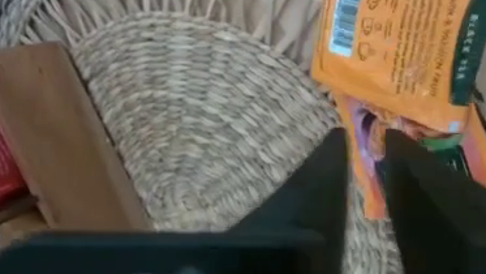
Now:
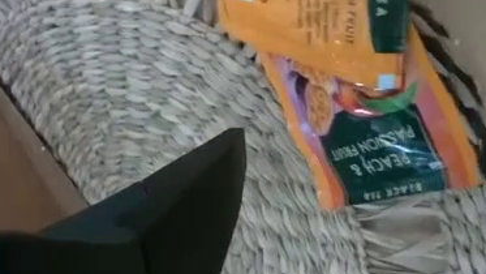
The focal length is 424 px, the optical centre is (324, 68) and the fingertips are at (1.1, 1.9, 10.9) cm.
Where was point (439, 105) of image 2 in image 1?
[480, 149]
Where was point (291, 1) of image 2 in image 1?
[387, 61]
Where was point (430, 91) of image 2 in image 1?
[474, 138]
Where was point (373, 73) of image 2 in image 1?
[446, 119]
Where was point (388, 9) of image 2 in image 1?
[466, 75]
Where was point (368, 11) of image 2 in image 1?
[450, 75]
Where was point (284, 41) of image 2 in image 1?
[371, 88]
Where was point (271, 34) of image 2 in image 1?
[360, 82]
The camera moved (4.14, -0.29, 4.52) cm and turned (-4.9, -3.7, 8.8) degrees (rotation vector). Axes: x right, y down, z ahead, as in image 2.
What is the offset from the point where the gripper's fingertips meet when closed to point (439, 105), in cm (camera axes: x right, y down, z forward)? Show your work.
Match in image 1: (480, 149)
Lens distortion: small
With the camera's turn undone = (480, 149) rotated by (4.9, 3.7, -8.8) degrees = (518, 87)
Disparity in x = 518 - 439 = 79 px
Pixels from centre = 518 - 324 = 194 px
Depth = (focal length · move right - pixels from centre · move ahead) / disparity = (424 · 4.14 - 194 · 4.52) / 79 = (1755.36 - 876.88) / 79 = 878.48 / 79 = 11.1 cm
Right of the camera = (x - centre x) · depth / focal length = (439 - 324) · 11.1 / 424 = 3.0 cm
Down from the camera = (y - centre y) · depth / focal length = (105 - 68) · 11.1 / 424 = 1.0 cm
Offset = (right, down, depth) - fingertips = (3.0, 1.0, 11.1) - (1.1, 1.9, 10.9) = (1.9, -0.9, 0.2) cm
Between the fingers? maybe
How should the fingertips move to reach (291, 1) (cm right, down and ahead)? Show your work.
Match in image 1: (387, 61)
Lens distortion: small
With the camera's turn undone = (387, 61) rotated by (4.9, 3.7, -8.8) degrees = (411, 13)
Disparity in x = 411 - 291 = 120 px
Pixels from centre = 411 - 324 = 87 px
Depth = (focal length · move right - pixels from centre · move ahead) / disparity = (424 · 4.14 - 87 · 4.52) / 120 = (1755.36 - 393.24) / 120 = 1362.12 / 120 = 11.4 cm
Right of the camera = (x - centre x) · depth / focal length = (291 - 324) · 11.4 / 424 = -0.9 cm
Down from the camera = (y - centre y) · depth / focal length = (1 - 68) · 11.4 / 424 = -1.8 cm
Offset = (right, down, depth) - fingertips = (-0.9, -1.8, 11.4) - (1.1, 1.9, 10.9) = (-2.0, -3.7, 0.5) cm
Between the fingers? no
